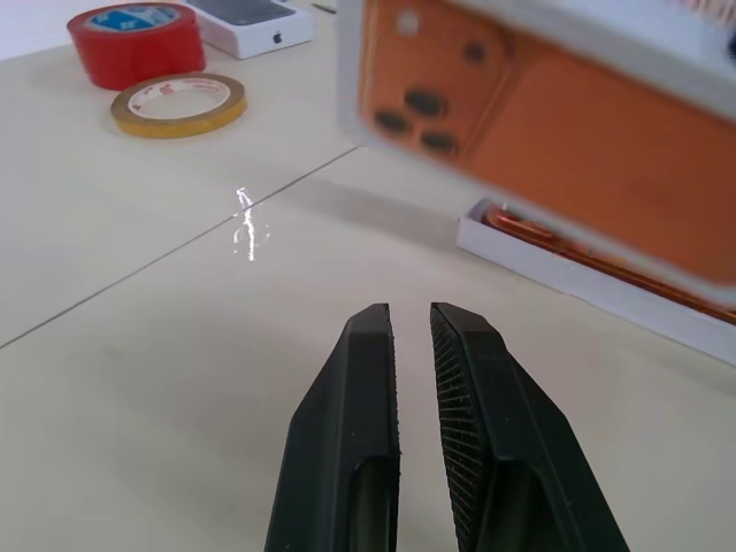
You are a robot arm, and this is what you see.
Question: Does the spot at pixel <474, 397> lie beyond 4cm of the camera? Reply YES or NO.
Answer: YES

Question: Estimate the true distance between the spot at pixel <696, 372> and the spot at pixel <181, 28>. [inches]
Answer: 18.2in

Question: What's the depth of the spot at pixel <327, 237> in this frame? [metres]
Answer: 0.264m

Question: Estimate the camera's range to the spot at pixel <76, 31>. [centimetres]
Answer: 38.9cm

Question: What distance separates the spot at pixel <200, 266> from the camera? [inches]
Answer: 9.7in

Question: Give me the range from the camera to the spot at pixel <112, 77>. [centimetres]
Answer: 40.3cm

